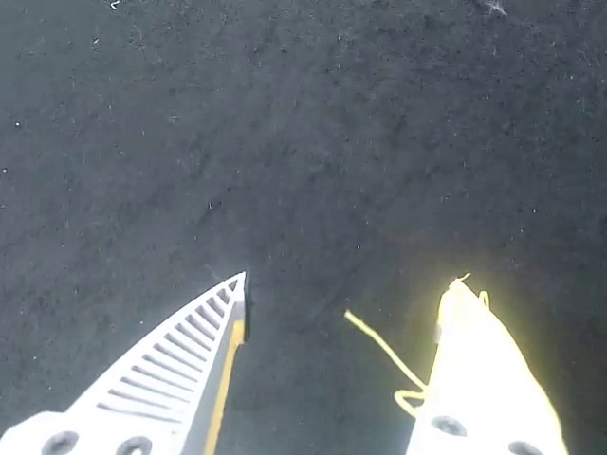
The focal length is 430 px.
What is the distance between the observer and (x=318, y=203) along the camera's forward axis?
9.08 inches

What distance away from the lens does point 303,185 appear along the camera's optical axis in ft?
0.766

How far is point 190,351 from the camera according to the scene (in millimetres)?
98

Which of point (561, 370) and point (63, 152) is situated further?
point (63, 152)

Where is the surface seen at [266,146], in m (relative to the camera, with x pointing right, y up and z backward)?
(-0.015, 0.042, -0.240)

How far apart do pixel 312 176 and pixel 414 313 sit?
0.088m

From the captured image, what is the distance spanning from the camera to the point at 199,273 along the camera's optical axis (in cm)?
22.9

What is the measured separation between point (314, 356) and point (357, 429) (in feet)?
0.125

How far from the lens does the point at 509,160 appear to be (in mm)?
225

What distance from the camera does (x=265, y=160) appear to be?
23.9 cm

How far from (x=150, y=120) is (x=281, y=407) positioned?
0.566ft

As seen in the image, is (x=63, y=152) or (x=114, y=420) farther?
(x=63, y=152)

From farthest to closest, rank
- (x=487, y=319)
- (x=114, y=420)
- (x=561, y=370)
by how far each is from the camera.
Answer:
1. (x=561, y=370)
2. (x=487, y=319)
3. (x=114, y=420)

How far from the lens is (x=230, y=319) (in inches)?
4.45

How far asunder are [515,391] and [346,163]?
0.539 ft

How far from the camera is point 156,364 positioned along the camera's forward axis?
93 millimetres

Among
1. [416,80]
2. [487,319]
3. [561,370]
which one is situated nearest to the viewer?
[487,319]

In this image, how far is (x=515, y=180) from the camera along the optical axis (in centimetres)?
22.3

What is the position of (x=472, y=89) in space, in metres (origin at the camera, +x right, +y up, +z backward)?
(0.098, 0.072, -0.235)

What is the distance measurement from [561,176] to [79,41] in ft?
0.941

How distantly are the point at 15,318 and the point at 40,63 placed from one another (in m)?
0.154

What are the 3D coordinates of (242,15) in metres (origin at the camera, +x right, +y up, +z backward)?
(-0.030, 0.122, -0.257)

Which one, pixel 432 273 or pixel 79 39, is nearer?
pixel 432 273
